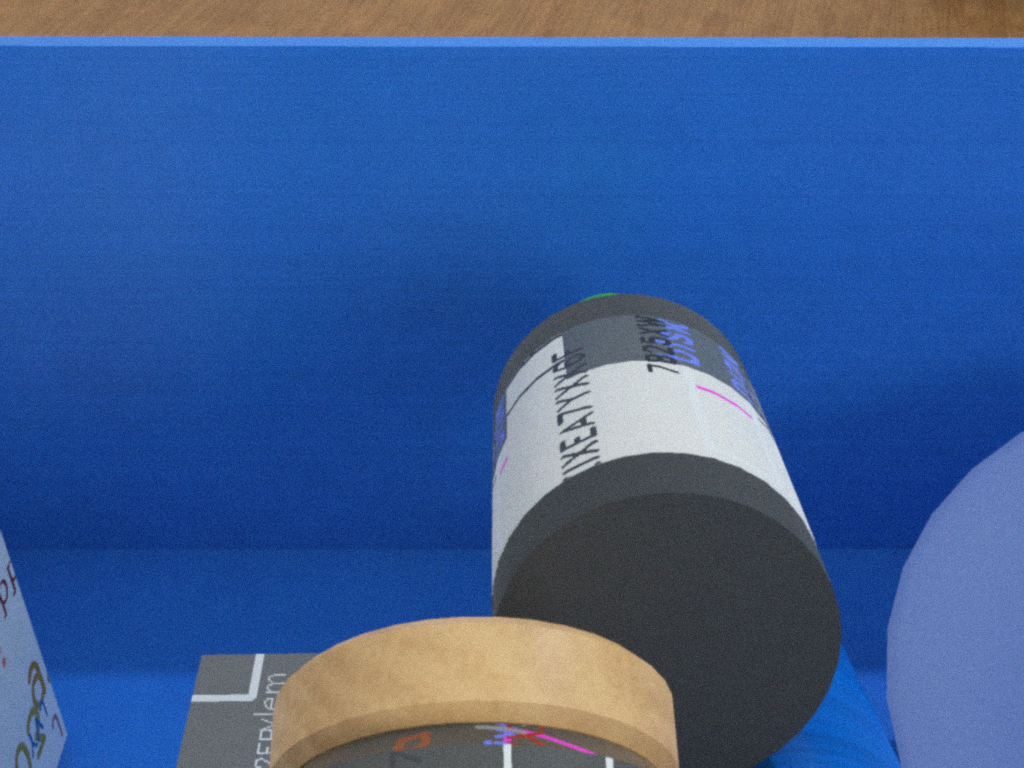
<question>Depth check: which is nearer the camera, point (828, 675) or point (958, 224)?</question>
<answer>Point (828, 675).</answer>
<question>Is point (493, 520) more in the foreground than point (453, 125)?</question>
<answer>Yes.</answer>
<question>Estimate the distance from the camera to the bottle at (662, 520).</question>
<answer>24.4 cm.</answer>
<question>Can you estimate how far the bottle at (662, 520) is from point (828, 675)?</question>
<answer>4.3 cm.</answer>
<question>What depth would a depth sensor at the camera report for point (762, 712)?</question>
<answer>25.9 cm.</answer>
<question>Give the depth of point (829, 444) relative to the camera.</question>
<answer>44.6 cm.</answer>
